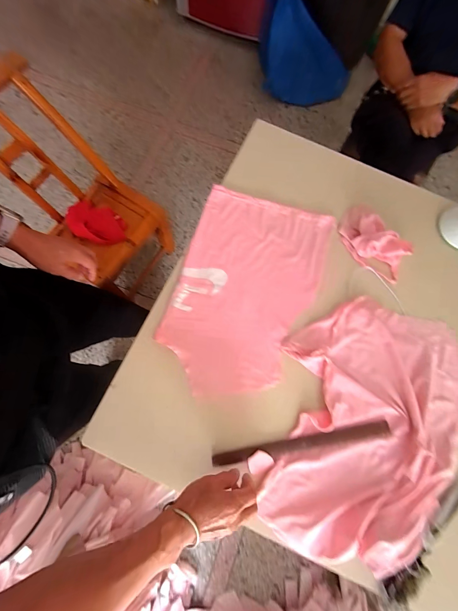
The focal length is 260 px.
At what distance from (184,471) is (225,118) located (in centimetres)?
151.3

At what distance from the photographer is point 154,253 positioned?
4.067 ft

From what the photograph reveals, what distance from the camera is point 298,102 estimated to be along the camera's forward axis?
4.650 ft

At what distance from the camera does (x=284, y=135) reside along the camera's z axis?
1.963 feet

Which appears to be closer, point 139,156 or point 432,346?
point 432,346

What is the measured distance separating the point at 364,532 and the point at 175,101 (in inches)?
69.01

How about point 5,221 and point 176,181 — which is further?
point 176,181

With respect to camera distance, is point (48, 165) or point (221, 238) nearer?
point (221, 238)

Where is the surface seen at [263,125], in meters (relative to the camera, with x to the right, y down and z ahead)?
(0.077, -0.409, 0.603)

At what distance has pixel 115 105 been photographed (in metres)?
1.331

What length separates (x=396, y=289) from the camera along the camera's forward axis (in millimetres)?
547

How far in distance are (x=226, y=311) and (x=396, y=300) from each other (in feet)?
1.144

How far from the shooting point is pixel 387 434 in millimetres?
480

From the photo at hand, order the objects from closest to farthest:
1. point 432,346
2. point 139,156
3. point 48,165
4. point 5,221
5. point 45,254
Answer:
point 5,221 → point 45,254 → point 432,346 → point 48,165 → point 139,156

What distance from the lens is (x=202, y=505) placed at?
34.8 cm

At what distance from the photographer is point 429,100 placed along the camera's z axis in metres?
0.799

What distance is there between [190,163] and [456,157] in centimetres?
135.4

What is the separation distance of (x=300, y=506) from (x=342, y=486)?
0.081 m

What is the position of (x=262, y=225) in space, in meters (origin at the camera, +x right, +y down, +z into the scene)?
(0.071, -0.171, 0.566)

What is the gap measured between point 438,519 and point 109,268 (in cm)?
106.4

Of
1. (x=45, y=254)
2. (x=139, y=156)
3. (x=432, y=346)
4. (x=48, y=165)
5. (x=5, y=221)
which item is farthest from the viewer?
(x=139, y=156)

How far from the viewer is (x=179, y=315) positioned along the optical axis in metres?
0.516

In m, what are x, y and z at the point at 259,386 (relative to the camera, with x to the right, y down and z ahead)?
(0.057, 0.152, 0.497)
